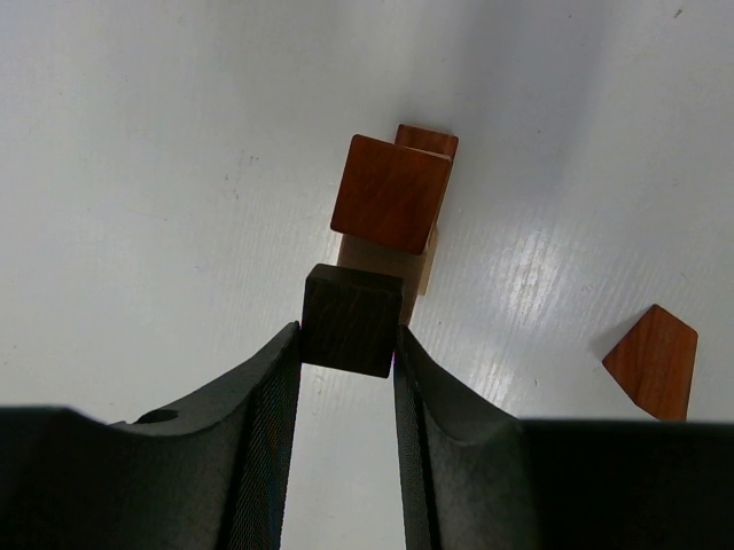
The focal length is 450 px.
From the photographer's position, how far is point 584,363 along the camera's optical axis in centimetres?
24.7

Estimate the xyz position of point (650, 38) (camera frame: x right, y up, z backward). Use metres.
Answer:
(0.130, 0.109, -0.201)

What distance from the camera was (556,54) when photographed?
0.208m

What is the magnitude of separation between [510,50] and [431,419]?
198 mm

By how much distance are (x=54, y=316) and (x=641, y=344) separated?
0.344m

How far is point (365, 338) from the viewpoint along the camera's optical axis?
14.1cm

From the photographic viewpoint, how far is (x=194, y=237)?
257 mm

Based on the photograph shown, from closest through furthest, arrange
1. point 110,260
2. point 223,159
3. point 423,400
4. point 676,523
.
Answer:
point 676,523
point 423,400
point 223,159
point 110,260

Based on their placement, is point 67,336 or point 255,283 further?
point 67,336

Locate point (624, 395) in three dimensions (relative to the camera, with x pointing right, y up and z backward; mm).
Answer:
(146, -66, -250)

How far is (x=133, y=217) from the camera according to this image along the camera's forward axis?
258 mm

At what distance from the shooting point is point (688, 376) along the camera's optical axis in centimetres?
22.0

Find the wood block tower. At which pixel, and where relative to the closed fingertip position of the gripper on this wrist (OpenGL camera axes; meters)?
(390, 219), offset (0.014, 0.035, 0.013)

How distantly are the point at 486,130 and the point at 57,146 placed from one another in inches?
9.32

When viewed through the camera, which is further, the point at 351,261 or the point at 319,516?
the point at 319,516

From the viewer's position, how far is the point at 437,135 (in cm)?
21.2

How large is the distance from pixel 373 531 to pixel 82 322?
0.766 ft

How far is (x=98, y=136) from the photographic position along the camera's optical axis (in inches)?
9.74
